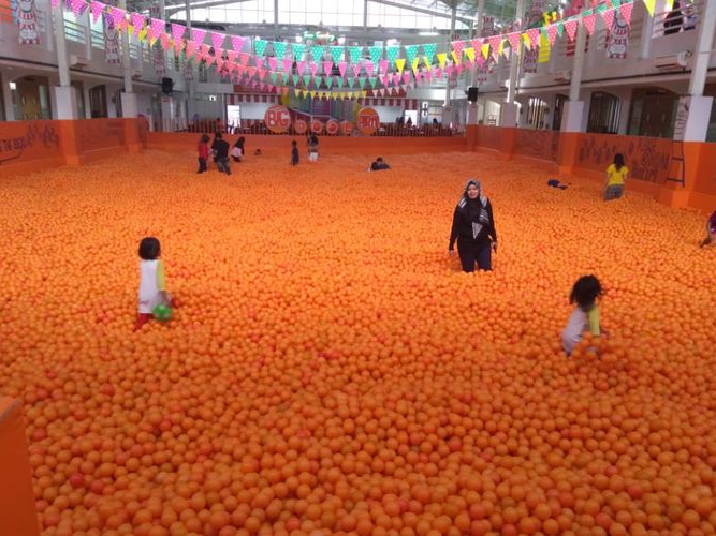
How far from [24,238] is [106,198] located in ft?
11.8

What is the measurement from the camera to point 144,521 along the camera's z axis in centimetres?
326

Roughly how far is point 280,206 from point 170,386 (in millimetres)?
8696

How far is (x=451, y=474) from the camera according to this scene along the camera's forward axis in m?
3.74

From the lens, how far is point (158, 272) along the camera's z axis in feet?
19.7

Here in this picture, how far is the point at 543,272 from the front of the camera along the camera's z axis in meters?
8.25

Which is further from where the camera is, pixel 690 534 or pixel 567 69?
pixel 567 69

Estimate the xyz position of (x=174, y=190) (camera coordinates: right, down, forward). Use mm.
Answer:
(-4727, -2005, 14762)

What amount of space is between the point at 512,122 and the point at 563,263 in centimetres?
1738

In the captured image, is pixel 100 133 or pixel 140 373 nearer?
pixel 140 373

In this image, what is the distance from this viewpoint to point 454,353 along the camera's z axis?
18.5 ft

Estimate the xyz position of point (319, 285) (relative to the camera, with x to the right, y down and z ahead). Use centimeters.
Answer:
(-50, 23, 747)

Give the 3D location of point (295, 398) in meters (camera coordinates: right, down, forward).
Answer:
(-0.52, 1.09, 4.82)

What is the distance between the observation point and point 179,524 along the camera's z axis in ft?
10.6

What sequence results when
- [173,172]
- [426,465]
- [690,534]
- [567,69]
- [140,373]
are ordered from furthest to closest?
[567,69] → [173,172] → [140,373] → [426,465] → [690,534]

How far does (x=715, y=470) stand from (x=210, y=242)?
7.79m

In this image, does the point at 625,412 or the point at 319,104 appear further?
the point at 319,104

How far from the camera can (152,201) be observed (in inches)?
519

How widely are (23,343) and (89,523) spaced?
3.16 meters

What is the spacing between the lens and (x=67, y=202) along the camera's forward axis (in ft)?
40.9

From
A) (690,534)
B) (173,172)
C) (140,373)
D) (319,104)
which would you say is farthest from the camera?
(319,104)

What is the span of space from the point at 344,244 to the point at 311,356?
4.30 m

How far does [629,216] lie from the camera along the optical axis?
40.7 feet
